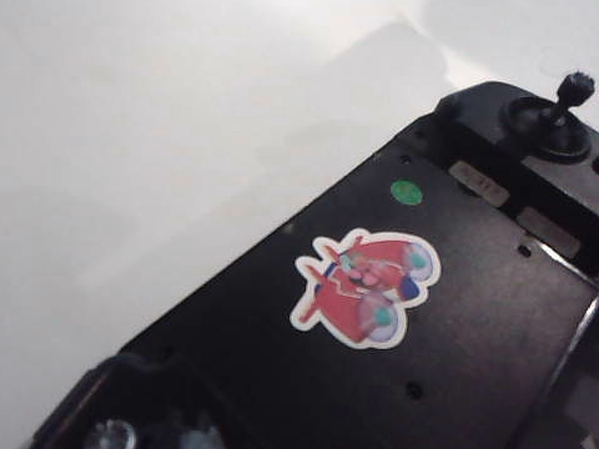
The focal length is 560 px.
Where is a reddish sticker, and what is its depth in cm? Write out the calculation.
Pixel: (368, 277)
Opposite edges: (306, 283), (426, 295)
Span in pixels = √((426 − 306)² + (295 − 283)²) = 121 px
True span ≈ 3.5 cm
Depth = focal length × true span ÷ span in pixels = 560 × 3.5 ÷ 121 = 16.2 cm
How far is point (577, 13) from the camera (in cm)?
33.3
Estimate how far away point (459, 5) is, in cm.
30.2
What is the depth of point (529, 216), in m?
0.186
